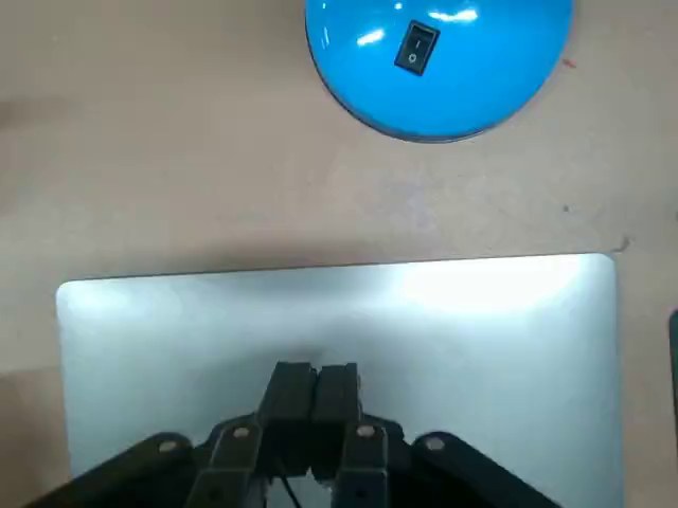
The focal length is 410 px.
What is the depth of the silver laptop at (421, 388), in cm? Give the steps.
True span ≈ 30.9 cm
Edges: (65, 403), (619, 380)
Span in the image = √((619 - 65)² + (403 - 380)²) = 554 px
Depth = focal length × true span / span in the image = 410 × 30.9 / 554 = 22.9 cm
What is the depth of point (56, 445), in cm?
24.0
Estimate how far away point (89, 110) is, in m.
0.232
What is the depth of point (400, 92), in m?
0.214
